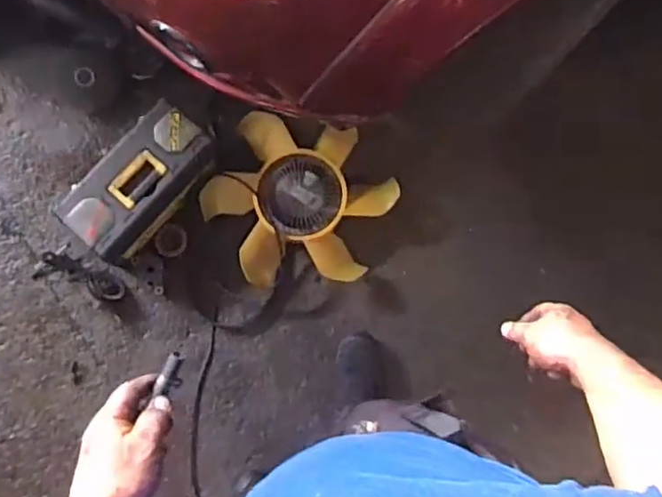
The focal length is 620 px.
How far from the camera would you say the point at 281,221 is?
1439 millimetres

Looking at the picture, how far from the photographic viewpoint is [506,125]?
1.447m

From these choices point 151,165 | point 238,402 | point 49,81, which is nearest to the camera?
point 151,165

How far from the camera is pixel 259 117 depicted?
150.8cm

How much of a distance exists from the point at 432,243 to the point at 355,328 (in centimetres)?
29.1

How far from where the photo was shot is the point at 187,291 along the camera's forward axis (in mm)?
1463

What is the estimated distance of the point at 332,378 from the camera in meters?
1.607

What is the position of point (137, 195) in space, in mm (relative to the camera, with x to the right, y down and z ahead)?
(-433, -121, 1361)

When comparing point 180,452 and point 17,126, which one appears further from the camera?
point 17,126

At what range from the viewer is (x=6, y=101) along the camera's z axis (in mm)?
1585

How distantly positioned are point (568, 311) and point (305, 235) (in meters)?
0.810

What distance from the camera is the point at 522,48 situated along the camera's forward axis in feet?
4.382

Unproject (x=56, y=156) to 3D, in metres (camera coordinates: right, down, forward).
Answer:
(-0.775, -0.263, 1.703)

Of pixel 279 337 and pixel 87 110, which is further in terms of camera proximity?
pixel 87 110

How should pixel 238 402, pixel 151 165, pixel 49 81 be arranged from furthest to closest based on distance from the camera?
pixel 49 81 > pixel 238 402 > pixel 151 165

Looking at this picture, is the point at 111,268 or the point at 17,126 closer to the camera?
the point at 111,268

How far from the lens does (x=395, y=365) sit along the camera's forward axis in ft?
5.377

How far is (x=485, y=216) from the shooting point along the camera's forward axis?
154.9 cm

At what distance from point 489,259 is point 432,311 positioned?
0.195m

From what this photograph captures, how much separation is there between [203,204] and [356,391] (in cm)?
62.3

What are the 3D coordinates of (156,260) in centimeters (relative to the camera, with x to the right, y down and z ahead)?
(-40.5, 2.3, 142.9)

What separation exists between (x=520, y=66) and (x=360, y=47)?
0.651m

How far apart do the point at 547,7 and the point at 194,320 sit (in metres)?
1.023
